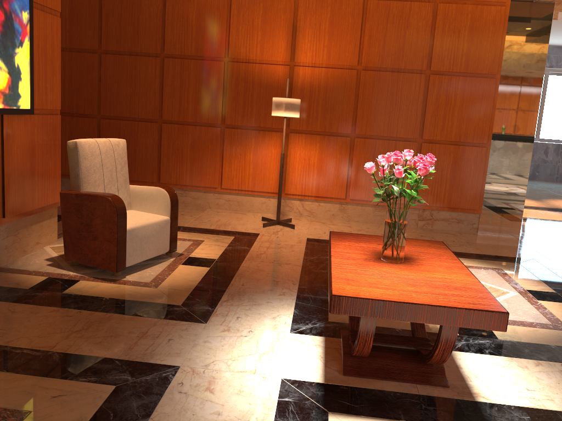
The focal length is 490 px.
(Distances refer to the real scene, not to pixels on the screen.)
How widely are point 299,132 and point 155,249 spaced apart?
268 centimetres

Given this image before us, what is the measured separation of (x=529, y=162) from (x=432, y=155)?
4010 millimetres

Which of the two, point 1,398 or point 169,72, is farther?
point 169,72

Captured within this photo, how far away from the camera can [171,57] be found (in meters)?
5.97

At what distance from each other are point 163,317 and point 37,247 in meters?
1.74

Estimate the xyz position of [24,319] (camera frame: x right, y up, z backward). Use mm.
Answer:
(-1464, -737, -2780)

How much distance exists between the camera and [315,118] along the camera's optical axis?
5896 mm

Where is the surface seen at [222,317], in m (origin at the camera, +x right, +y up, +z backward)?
(-0.36, -0.78, -3.01)

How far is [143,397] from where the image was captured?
6.98ft

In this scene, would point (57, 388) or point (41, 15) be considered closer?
point (57, 388)

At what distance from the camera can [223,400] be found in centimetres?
215

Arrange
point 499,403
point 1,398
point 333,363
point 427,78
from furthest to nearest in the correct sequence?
point 427,78 > point 333,363 > point 499,403 > point 1,398

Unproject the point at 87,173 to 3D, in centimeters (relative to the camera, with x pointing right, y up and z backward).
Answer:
(-149, 14, -374)

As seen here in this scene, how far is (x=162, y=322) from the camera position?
2.88 meters

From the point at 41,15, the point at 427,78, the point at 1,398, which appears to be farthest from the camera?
the point at 427,78

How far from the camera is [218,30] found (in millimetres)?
5852

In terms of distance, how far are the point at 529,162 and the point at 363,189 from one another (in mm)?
1975

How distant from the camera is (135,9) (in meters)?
5.91

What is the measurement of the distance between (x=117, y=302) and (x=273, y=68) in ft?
12.0

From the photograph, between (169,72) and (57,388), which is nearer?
(57,388)

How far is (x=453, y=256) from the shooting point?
2769 mm

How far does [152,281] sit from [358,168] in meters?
3.19

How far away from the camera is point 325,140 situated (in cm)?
592
